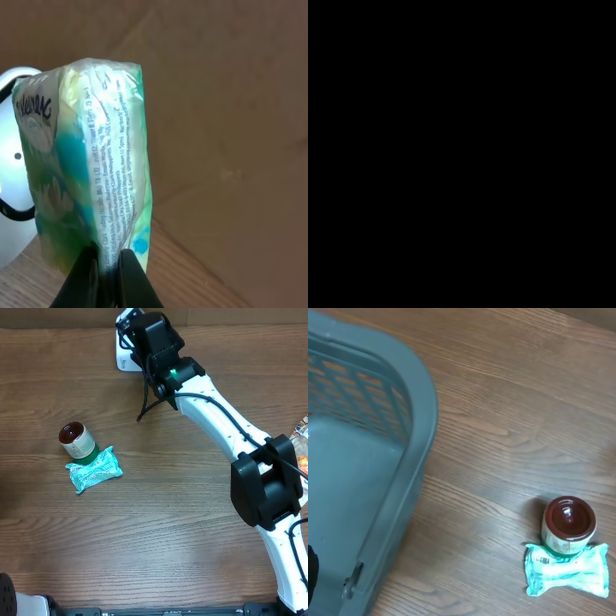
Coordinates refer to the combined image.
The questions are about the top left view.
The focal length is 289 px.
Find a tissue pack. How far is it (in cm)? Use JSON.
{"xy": [89, 151], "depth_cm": 7.9}
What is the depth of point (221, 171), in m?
0.25
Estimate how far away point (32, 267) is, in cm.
23.6
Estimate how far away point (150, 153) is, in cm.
27.0
